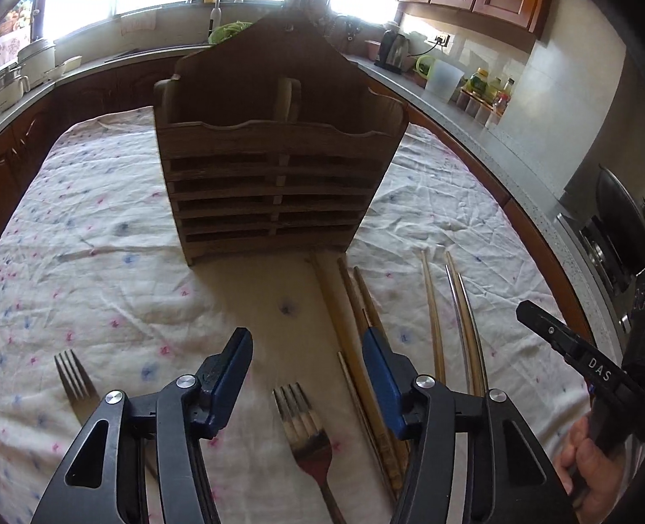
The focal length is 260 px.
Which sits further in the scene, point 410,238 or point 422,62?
point 422,62

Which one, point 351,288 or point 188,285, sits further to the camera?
point 351,288

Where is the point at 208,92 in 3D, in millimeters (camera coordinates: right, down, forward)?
(-73, -113, 133)

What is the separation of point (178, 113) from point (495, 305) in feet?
1.111

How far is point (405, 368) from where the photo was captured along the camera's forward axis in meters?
0.085

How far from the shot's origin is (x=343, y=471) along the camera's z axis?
0.408ft

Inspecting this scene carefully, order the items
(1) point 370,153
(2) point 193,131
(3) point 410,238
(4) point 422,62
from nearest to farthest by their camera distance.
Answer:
(2) point 193,131
(1) point 370,153
(3) point 410,238
(4) point 422,62

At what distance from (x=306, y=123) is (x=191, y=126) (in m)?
0.061

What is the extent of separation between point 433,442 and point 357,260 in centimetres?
19.0

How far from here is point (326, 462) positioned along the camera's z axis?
0.124 meters

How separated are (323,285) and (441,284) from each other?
0.125 meters

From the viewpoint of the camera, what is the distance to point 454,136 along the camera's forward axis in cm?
55.4

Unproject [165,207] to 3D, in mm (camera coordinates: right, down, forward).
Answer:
(-151, -54, 216)

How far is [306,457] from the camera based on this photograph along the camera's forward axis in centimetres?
12.3

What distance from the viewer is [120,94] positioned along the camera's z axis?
2.235ft

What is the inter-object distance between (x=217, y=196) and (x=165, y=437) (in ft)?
0.440

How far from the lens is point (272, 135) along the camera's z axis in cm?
12.6

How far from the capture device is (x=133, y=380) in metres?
0.122

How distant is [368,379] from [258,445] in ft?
0.285

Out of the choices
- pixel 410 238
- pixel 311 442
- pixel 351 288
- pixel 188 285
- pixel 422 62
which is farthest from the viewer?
pixel 422 62

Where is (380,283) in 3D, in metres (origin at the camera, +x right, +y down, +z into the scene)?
(0.051, 0.018, 0.225)

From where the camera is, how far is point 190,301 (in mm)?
169

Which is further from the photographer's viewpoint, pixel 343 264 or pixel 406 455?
pixel 343 264
